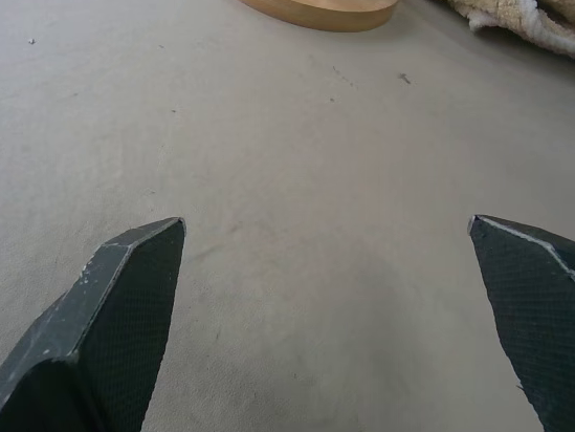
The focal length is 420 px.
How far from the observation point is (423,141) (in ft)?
0.581

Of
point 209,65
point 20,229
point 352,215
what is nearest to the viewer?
point 20,229

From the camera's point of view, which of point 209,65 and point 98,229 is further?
point 209,65

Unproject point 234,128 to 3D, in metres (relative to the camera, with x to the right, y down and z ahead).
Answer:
(-0.020, -0.034, 0.160)

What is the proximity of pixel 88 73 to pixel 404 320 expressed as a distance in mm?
148

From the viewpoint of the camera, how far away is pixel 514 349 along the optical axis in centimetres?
8.3

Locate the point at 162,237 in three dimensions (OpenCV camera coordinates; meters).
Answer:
(-0.027, 0.005, 0.089)

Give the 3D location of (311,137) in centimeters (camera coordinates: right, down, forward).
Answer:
(1.0, -3.2, 16.6)

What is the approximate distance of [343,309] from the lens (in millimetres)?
124

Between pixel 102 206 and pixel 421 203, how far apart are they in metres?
0.112

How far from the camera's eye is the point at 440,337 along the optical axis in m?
0.124

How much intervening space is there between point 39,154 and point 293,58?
0.390ft

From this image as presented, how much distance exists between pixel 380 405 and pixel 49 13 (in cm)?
20.1

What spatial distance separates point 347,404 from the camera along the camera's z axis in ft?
0.352

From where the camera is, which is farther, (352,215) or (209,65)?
(209,65)

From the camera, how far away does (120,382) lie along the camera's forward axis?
0.067 metres

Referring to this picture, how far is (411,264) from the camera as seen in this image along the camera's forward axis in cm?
13.8

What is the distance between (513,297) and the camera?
8.2 centimetres

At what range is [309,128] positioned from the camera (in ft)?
0.553

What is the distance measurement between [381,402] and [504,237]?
0.178ft

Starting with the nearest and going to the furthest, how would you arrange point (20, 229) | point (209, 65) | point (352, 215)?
point (20, 229)
point (352, 215)
point (209, 65)

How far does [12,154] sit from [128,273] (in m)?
0.092
